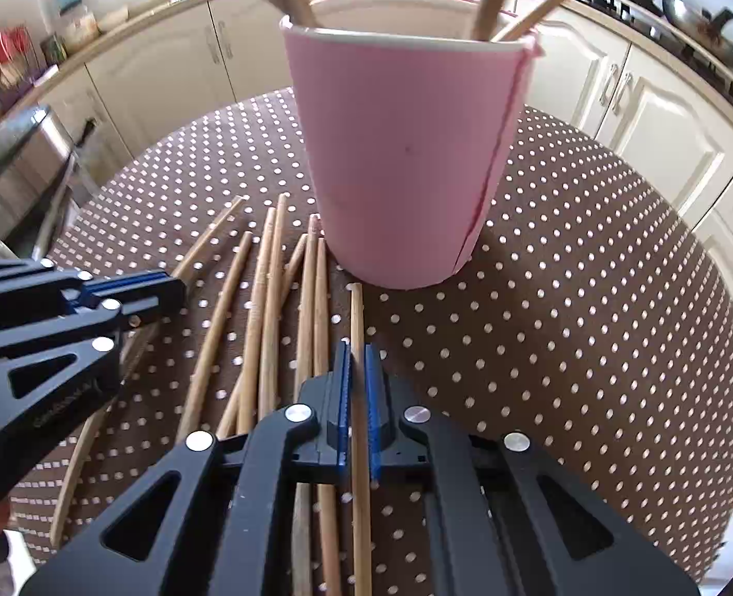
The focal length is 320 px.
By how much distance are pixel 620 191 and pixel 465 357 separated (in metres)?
0.18

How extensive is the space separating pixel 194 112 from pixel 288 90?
0.89 meters

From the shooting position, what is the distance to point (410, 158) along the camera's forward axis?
0.08 metres

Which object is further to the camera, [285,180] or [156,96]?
[156,96]

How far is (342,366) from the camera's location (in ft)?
0.34

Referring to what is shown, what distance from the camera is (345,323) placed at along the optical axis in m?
0.14

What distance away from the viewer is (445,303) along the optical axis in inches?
5.37

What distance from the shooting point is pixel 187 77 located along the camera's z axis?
0.71m

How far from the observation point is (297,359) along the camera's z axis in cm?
12.5

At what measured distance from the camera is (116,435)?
0.11 metres

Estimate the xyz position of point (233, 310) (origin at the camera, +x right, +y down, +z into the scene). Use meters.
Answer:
(-0.061, 0.007, 0.137)

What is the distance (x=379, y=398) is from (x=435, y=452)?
26 mm

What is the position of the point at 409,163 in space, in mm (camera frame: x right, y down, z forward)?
(12, -38, 84)

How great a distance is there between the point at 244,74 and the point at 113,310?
42.52 inches

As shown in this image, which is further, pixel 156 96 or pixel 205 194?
pixel 156 96

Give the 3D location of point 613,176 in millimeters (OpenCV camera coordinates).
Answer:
(190, -88, 176)

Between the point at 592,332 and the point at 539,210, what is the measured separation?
0.08 meters

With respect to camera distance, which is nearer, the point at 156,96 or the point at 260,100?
the point at 260,100

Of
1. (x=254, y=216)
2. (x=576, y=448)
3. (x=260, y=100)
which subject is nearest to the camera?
(x=576, y=448)

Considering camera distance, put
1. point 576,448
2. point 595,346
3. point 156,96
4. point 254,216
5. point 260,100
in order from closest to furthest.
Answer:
point 576,448 < point 595,346 < point 254,216 < point 260,100 < point 156,96

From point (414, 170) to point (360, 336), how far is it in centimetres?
6.8

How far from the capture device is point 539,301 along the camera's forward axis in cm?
13.5

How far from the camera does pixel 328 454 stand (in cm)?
7.1
